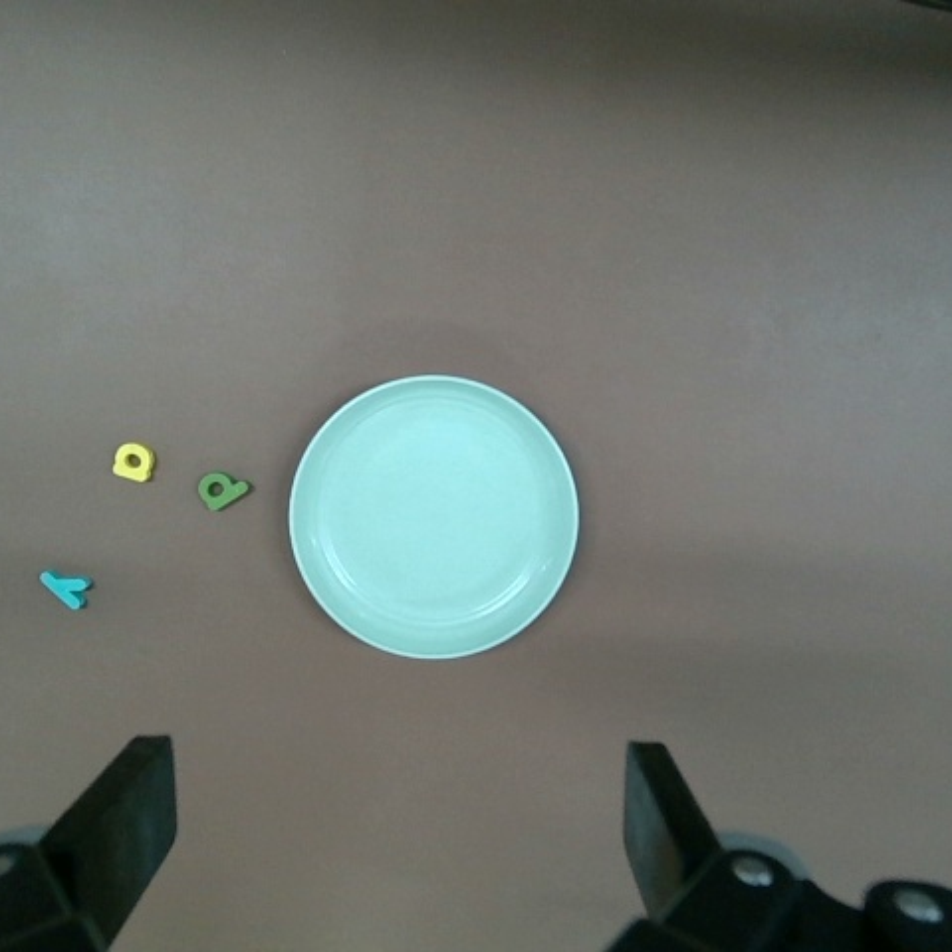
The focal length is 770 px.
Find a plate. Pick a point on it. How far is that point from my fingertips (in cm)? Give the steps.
Where the fingertips would meet: at (406, 758), depth ≈ 16.4 cm
Plate: at (433, 500), depth ≈ 55.0 cm
Forward = object depth − fingertip depth = 55.0 − 16.4 = 38.6 cm
Right of the fingertips ≈ -0.6 cm
Down from the fingertips ≈ -4.4 cm
Straight-line distance = √(forward² + right² + down²) = √(38.6² + (-0.6)² + (-4.4)²) = 38.9 cm
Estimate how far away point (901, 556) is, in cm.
56.4
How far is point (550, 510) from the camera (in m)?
0.55
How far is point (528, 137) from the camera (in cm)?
51.8
